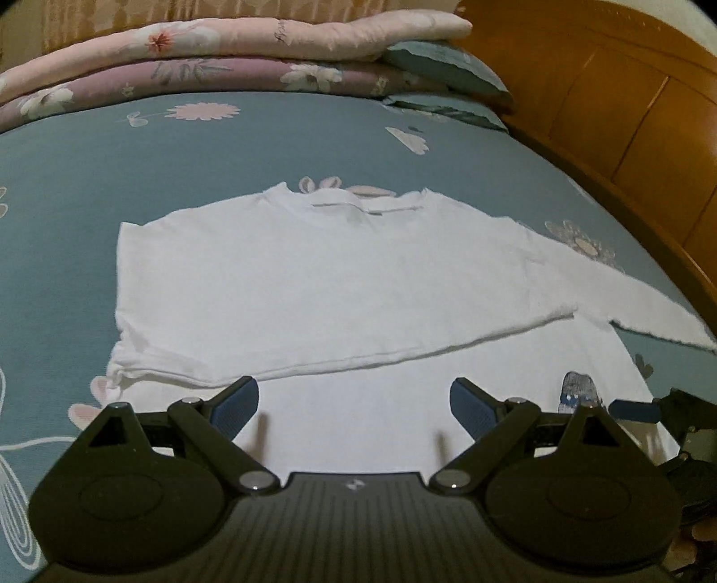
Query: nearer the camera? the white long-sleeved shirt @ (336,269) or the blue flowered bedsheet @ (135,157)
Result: The closer one is the white long-sleeved shirt.
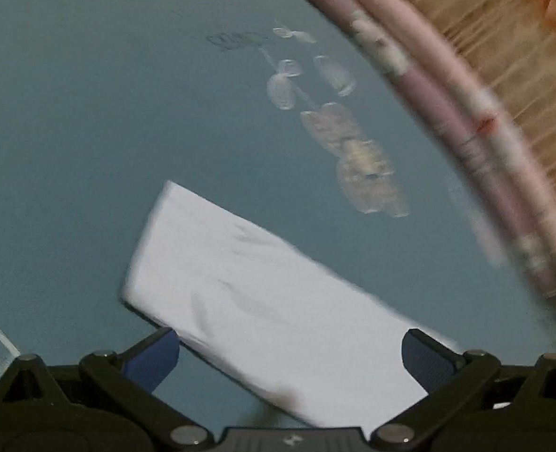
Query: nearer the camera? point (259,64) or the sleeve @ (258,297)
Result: The closer one is the sleeve @ (258,297).
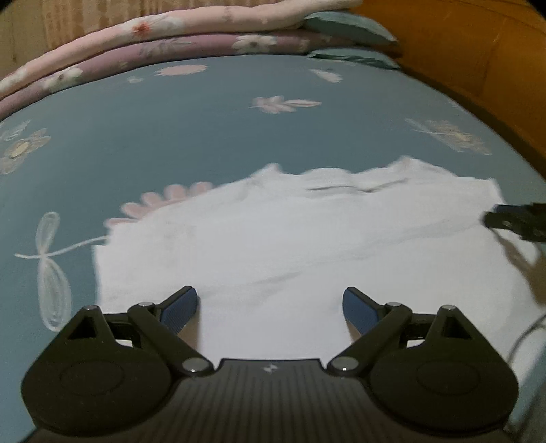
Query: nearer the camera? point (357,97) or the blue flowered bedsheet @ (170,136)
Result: The closer one is the blue flowered bedsheet @ (170,136).
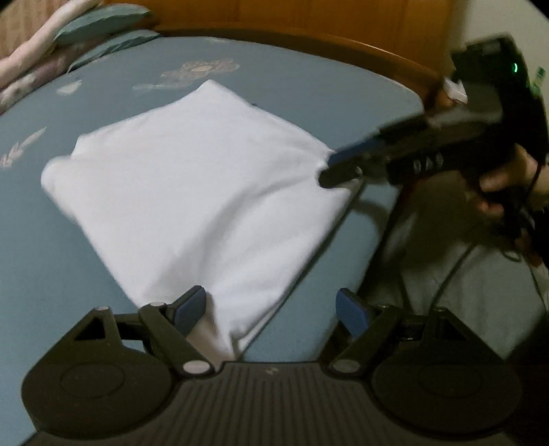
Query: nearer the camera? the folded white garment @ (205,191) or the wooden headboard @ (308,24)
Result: The closer one is the folded white garment.
